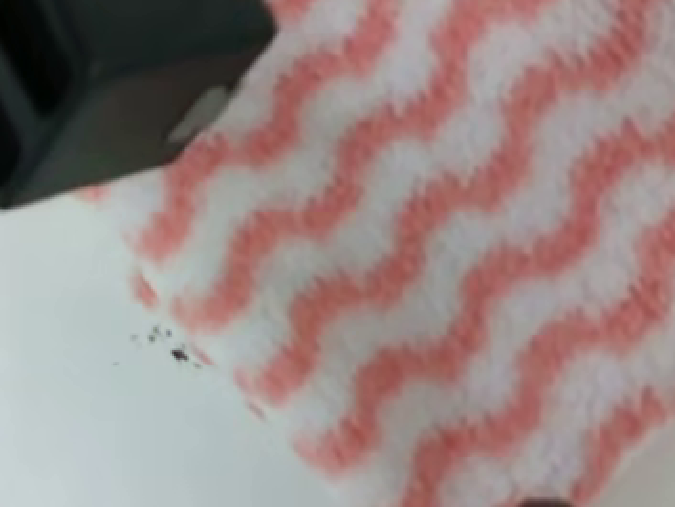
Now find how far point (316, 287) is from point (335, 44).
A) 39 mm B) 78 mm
A

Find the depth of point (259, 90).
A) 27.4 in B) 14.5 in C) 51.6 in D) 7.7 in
D

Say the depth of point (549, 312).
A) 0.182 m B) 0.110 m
A

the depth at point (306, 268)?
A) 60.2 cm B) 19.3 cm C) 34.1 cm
B

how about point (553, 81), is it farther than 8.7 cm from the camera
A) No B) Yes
B

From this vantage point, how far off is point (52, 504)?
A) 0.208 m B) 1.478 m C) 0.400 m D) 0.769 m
A

